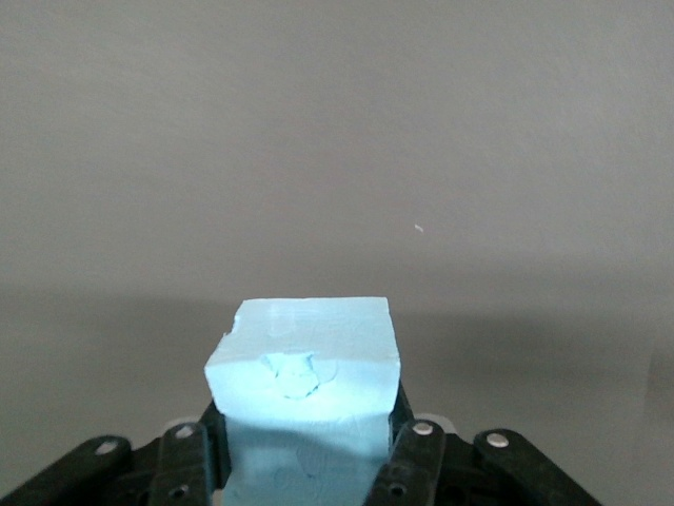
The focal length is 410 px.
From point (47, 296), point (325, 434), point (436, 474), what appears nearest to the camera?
point (436, 474)

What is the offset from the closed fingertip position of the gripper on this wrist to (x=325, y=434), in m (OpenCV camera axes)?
(0.006, -0.008, -0.040)

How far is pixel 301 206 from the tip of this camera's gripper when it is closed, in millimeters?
221

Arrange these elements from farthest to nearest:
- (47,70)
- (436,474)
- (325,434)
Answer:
(47,70), (325,434), (436,474)

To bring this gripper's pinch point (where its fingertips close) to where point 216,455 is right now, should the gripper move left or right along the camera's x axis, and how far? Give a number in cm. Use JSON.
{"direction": "left", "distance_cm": 2.8}

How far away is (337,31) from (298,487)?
0.330m

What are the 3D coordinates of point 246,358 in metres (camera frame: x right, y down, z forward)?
(-0.028, 0.030, 0.122)

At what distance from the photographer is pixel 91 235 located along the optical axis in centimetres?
35.4

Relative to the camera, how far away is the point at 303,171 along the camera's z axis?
35.1 cm

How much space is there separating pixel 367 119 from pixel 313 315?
0.239 meters

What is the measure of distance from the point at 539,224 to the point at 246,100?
0.276 m

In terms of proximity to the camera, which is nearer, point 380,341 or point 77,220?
point 380,341

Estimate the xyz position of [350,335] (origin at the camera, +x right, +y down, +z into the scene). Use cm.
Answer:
(0.3, 2.6, 13.7)

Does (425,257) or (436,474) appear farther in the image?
(425,257)

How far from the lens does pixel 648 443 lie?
1.311 ft

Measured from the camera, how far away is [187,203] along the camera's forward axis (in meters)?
0.351

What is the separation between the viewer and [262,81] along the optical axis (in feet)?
1.109

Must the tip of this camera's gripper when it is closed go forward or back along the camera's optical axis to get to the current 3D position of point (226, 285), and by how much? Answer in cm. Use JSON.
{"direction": "forward", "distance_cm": 19.8}

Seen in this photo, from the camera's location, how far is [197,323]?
36.7 centimetres

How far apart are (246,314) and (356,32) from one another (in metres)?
0.277

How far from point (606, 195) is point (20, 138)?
50.7cm

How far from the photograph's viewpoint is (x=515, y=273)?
0.371 meters

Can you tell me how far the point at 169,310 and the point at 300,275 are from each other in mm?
122

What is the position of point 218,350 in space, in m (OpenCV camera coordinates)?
(-0.039, 0.030, 0.129)

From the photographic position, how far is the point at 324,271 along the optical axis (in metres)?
0.366

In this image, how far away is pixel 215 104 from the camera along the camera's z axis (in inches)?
13.32
